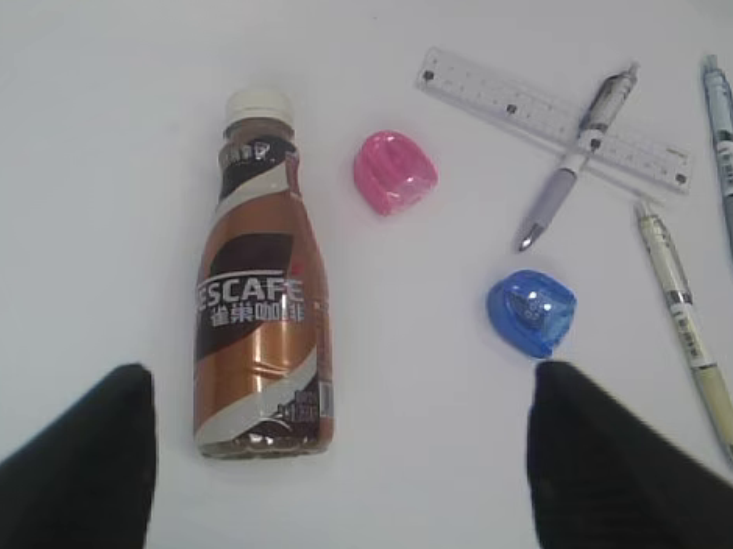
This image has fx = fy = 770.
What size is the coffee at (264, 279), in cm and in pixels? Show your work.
True span ≈ 16.3 cm
Endpoints: (264, 91), (264, 457)
Apparent span = 457 − 91 = 366 px
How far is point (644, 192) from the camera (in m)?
0.430
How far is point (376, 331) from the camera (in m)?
0.373
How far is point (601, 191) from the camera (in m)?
0.431
